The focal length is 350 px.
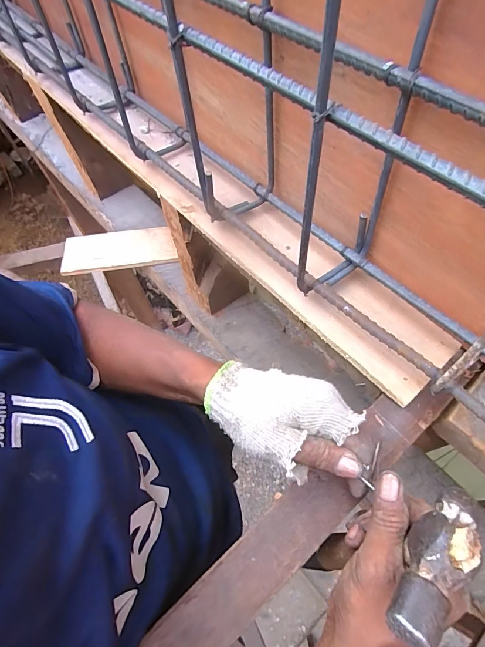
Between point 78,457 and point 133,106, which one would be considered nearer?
point 78,457

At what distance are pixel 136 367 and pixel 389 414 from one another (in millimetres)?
248

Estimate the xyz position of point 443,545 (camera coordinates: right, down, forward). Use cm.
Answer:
(11.8, 12.9, 20.1)

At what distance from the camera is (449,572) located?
195 mm

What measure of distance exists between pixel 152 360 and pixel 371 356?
21.5 centimetres

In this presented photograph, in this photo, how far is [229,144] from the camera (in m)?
0.475

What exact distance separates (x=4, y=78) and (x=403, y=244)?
3.797 ft

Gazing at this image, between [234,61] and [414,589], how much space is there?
0.357 metres

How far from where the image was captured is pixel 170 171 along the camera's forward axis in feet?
1.509

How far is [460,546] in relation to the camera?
19.6 centimetres

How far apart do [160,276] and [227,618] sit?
1.939 feet

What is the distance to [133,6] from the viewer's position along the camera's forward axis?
1.024ft

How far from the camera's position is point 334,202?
38.1 cm

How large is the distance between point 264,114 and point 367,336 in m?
0.266

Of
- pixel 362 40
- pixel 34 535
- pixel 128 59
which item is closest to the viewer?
pixel 34 535

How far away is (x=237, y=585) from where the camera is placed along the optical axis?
0.277 meters

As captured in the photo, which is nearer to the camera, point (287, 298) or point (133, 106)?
point (287, 298)

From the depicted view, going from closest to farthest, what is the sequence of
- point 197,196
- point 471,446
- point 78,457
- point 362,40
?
point 78,457
point 362,40
point 471,446
point 197,196

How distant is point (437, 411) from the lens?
33.4 cm

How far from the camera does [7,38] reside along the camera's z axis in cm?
68.0

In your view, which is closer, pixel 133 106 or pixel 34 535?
pixel 34 535

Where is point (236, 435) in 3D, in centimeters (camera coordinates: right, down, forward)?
(-0.4, 8.8, 27.9)

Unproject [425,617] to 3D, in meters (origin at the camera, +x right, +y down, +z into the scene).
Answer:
(0.096, 0.153, 0.180)
